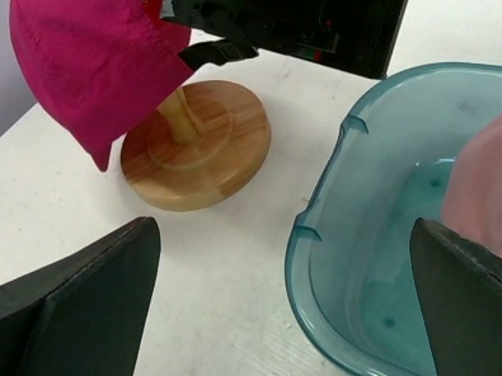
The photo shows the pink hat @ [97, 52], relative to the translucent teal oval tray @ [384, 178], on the left.
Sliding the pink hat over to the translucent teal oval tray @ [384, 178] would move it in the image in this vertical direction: down.
